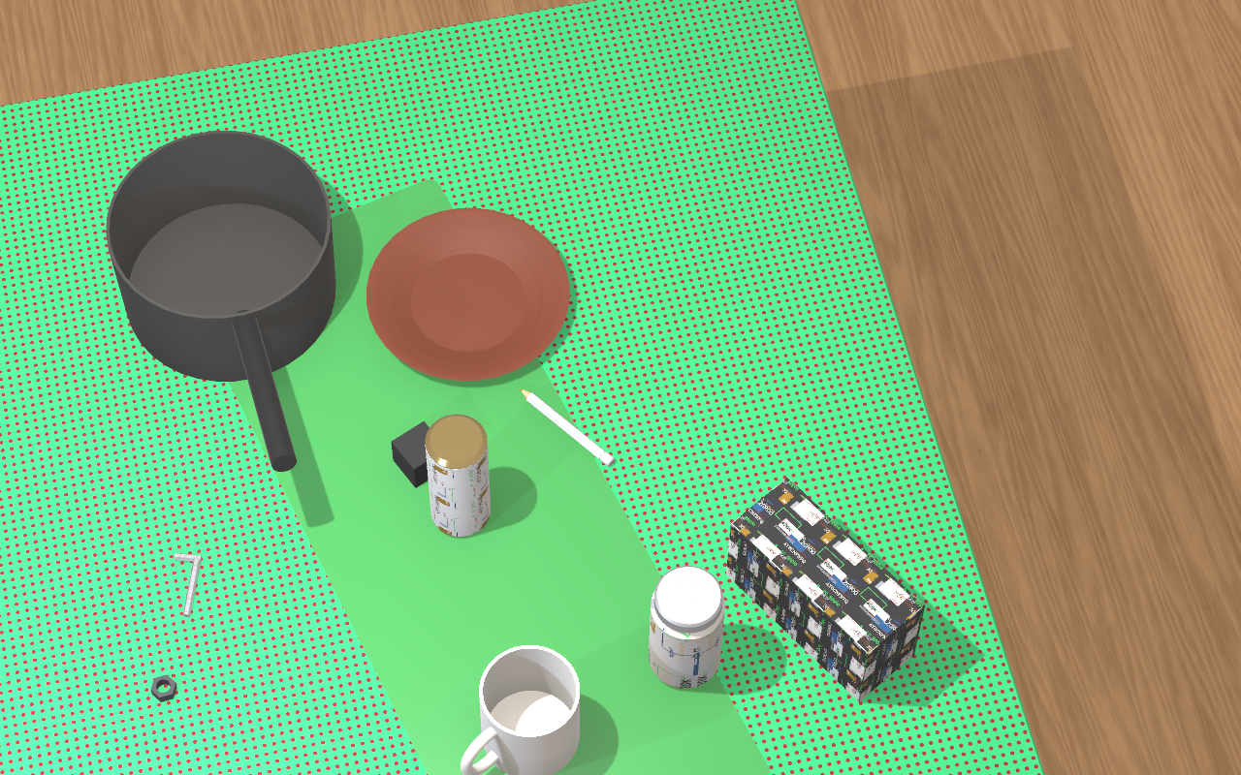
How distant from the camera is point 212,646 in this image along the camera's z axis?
274.2 cm

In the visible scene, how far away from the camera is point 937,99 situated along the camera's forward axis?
13.452 feet

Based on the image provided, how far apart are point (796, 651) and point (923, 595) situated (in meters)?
0.125

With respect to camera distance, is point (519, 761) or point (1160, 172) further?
point (1160, 172)

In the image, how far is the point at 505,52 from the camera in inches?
120.58

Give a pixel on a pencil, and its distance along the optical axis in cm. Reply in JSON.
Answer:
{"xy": [568, 428], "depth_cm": 284.4}

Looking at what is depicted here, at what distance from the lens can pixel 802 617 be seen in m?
2.704

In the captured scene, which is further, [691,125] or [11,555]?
[691,125]

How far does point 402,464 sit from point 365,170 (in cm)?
32.9

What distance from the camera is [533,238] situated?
9.630ft

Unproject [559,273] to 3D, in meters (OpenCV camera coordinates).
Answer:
(-0.056, -0.105, 2.916)

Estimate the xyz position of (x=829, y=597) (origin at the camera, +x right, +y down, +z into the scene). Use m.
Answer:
(0.176, 0.176, 2.665)

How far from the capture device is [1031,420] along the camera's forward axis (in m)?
3.862

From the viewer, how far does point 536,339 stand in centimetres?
288.4

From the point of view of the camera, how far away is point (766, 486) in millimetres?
2828

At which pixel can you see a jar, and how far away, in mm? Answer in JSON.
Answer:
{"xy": [686, 627], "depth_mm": 2623}

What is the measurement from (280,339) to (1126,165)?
1560 mm

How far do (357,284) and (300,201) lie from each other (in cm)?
9.3

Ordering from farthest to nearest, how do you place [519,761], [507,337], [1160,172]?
[1160,172]
[507,337]
[519,761]
